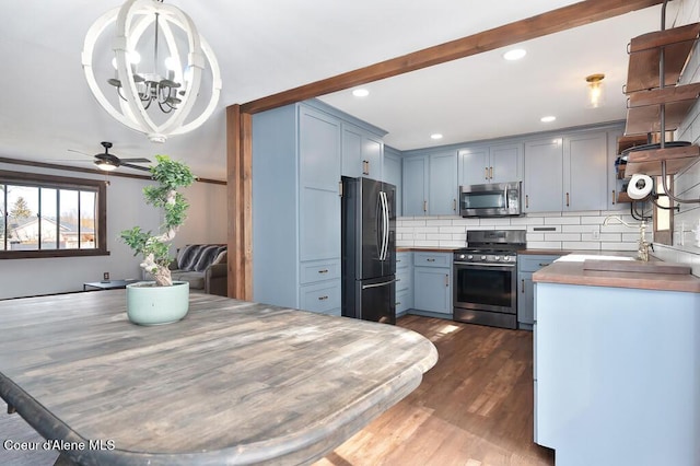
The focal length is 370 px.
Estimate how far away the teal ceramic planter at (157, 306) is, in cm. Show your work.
Edges: (126, 302), (189, 302)
Actual span: about 21.2 cm
Apparent span = 189 - 126 = 63 px
Depth = focal length * actual span / apparent span = 370 * 21.2 / 63 = 124.5 cm
